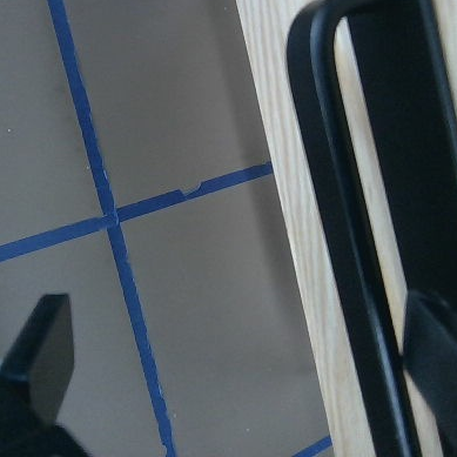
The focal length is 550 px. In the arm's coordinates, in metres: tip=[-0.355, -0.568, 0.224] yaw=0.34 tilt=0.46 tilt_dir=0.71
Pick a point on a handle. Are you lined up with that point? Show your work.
Handle: pixel (341, 188)
Spot straight below the gripper: (78, 220)
Gap right in the image ≈ 0.016 m
Gap up in the image ≈ 0.034 m
Image right, in the arm's axes = (cos(yaw), sin(yaw)) = (cos(0.34), sin(0.34)) = (0.943, 0.333)
Image up, in the arm's axes = (-sin(yaw), cos(yaw)) = (-0.333, 0.943)
Move = gap right · image right + gap up · image up = 0.016 · (0.943, 0.333) + 0.034 · (-0.333, 0.943) = (0.004, 0.037) m
Target = tip + move = (-0.355, -0.568) + (0.004, 0.037) = (-0.351, -0.531) m
Distance to move = √(0.004² + 0.037²) = 0.037 m
Lined up (within 0.02 m)? 0.037 ≥ 0.02, so no
